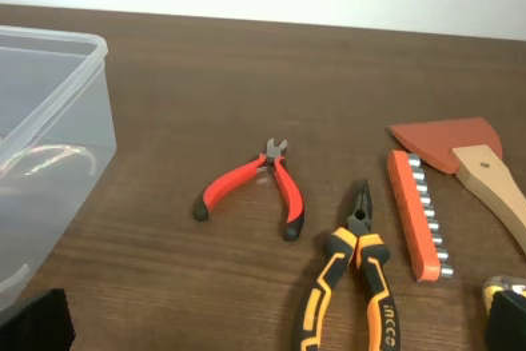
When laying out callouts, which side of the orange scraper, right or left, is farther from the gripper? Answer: right
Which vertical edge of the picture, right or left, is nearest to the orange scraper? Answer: right
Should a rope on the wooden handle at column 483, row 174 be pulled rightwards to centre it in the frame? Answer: no
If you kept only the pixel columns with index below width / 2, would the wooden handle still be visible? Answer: no
